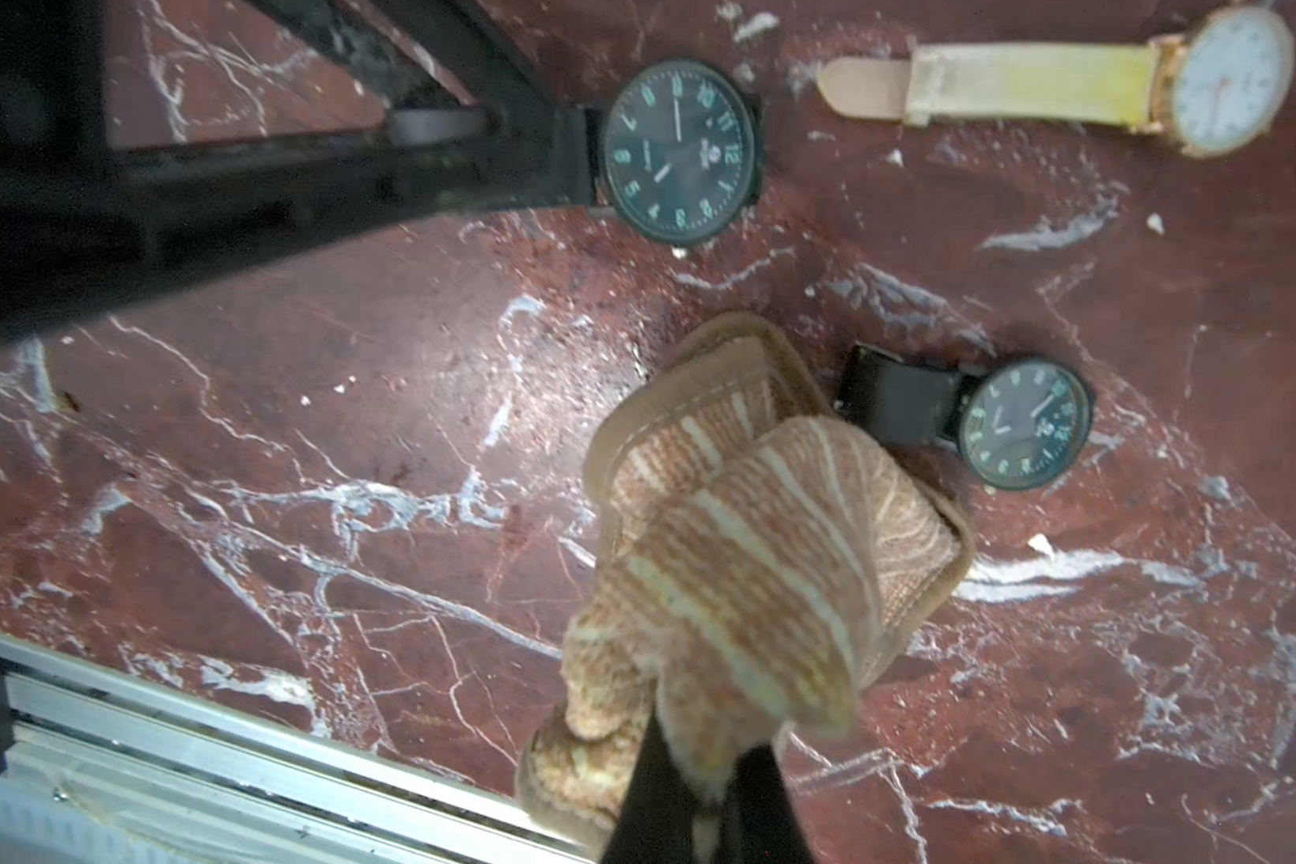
Q1. What does the black dial at pixel (x=680, y=134) measure across, in m? Format: JSON
A1. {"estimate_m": 0.037}

Q2. What depth does the camera see the watch at pixel (x=1012, y=417) at, in m? Format: JSON
A2. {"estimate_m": 0.159}

